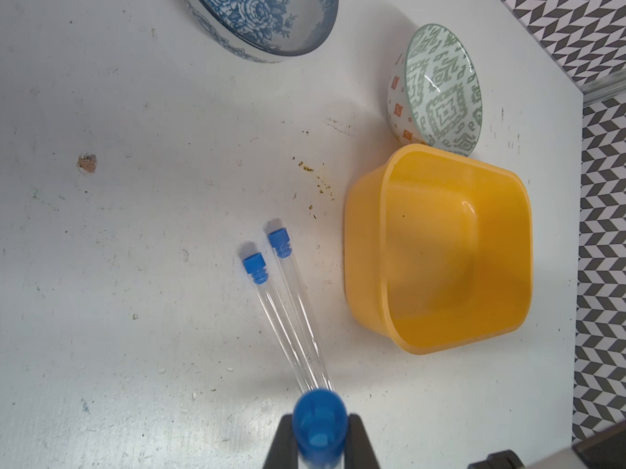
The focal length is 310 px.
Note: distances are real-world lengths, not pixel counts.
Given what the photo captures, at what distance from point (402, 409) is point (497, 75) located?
0.477 metres

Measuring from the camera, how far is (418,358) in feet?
1.171

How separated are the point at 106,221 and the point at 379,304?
0.652ft

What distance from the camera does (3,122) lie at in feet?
0.549

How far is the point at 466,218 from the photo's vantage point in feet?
1.369

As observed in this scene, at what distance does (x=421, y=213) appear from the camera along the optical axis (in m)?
0.368

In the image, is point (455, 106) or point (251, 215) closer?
point (251, 215)

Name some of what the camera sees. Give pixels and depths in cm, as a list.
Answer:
- yellow tub [363,261]: 25.8 cm
- white table [30,289]: 16.8 cm
- green-patterned bowl [438,91]: 35.2 cm
- blue floral bowl [257,0]: 24.2 cm

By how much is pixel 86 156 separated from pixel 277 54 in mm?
137

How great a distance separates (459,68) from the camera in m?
0.338

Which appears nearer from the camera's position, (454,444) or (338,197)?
(338,197)

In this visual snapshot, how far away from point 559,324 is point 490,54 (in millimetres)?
472

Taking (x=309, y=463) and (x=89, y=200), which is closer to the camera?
(x=309, y=463)

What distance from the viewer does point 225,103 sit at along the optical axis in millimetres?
241

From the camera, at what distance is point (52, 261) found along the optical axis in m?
0.174

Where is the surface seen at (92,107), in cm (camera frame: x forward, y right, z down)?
(19.1, -13.9, -7.5)

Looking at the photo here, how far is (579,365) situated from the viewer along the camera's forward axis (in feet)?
2.091

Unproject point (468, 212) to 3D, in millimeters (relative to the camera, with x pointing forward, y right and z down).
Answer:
(416, 205, -27)
